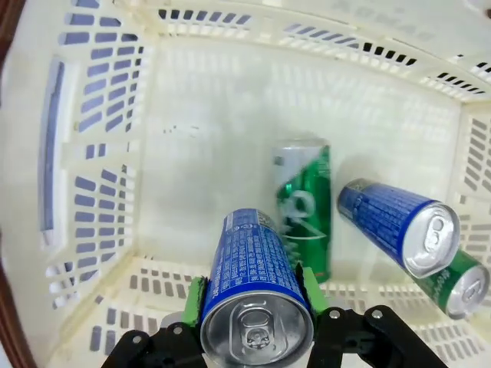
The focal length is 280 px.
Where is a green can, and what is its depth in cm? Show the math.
Position in the image: (302, 160)
Edges: (280, 211), (330, 210)
Size in pixels = √((330 - 280)² + (211 - 210)²) = 50 px
Real size ≈ 4.2 cm
Depth = focal length × real size / size in pixels = 280 × 4.2 / 50 = 23.5 cm
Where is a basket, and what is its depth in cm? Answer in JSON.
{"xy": [146, 111], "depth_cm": 25.8}
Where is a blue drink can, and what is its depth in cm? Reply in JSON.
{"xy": [416, 229], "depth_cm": 15.2}
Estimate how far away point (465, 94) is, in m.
0.23
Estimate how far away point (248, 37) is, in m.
0.23
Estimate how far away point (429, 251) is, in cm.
15.1
